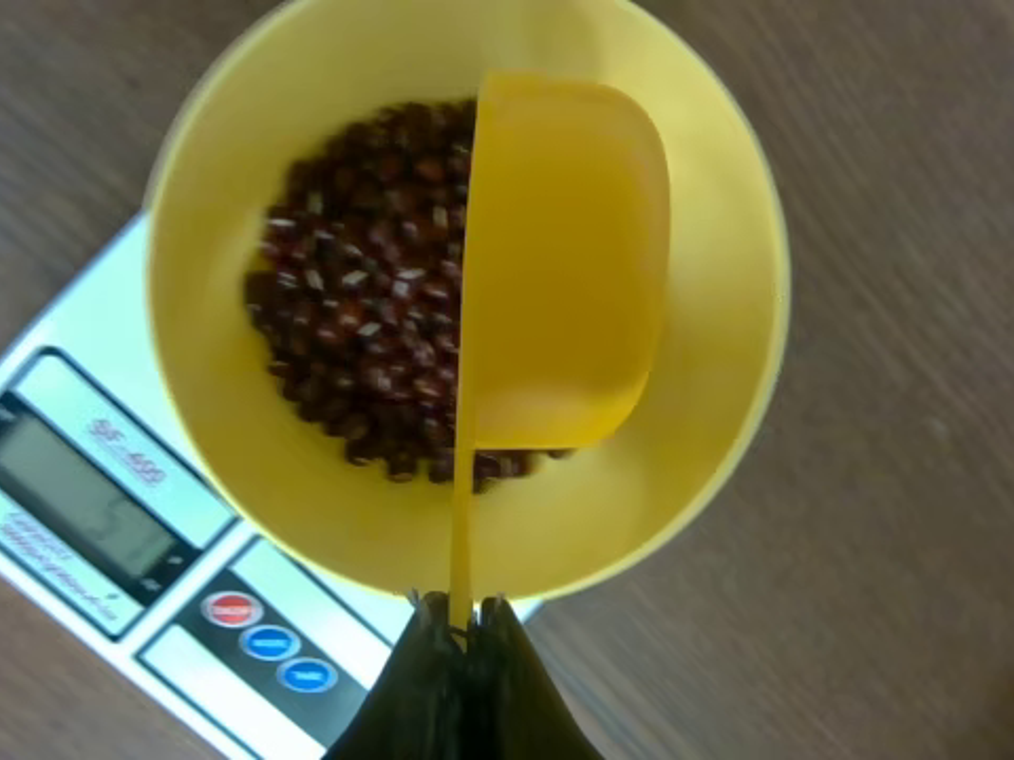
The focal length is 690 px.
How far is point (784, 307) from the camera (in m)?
0.130
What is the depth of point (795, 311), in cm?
22.3
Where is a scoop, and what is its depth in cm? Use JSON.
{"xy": [567, 212], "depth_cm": 9.6}
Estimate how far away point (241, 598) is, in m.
0.191
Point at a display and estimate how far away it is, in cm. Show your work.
Location: (79, 495)
Opposite edges: (5, 432), (154, 560)
Apparent size = √((154 - 5)² + (560 - 432)²) = 196 px
Physical size ≈ 5.2 cm
Distance from the camera = focal length · physical size / apparent size = 690 · 5.2 / 196 = 18.3 cm
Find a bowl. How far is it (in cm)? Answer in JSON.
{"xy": [336, 60], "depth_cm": 13.4}
